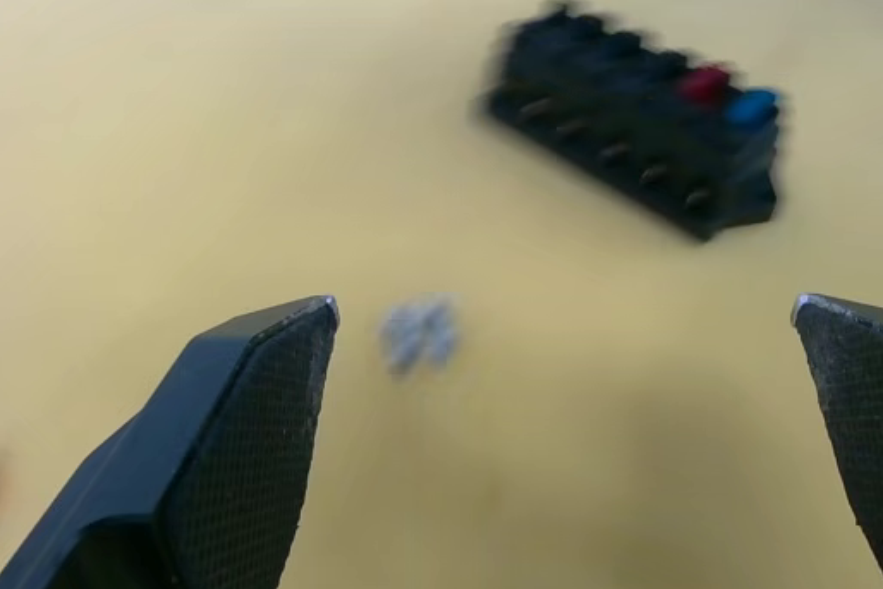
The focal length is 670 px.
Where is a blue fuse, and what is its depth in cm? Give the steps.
Pixel: (755, 109)
Endpoints: (727, 108), (777, 108)
Size in pixels = 777 - 727 = 50 px
Actual size ≈ 1.5 cm
Distance from the camera = focal length × actual size / size in pixels = 670 × 1.5 / 50 = 20.1 cm
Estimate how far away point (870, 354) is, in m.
0.083
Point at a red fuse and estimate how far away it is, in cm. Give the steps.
Pixel: (705, 85)
Endpoints: (684, 77), (725, 91)
Size in pixels = √((725 - 684)² + (91 - 77)²) = 43 px
Actual size ≈ 1.3 cm
Distance from the camera = focal length × actual size / size in pixels = 670 × 1.3 / 43 = 20.3 cm
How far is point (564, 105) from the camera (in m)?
0.214
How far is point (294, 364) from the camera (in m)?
0.083
